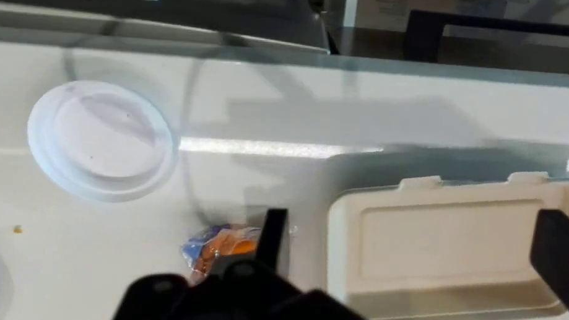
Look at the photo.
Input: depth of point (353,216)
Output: 0.372 m.
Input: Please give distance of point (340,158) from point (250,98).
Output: 0.083 m.
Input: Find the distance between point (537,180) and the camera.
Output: 0.332 m.
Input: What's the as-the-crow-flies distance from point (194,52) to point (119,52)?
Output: 0.048 m.
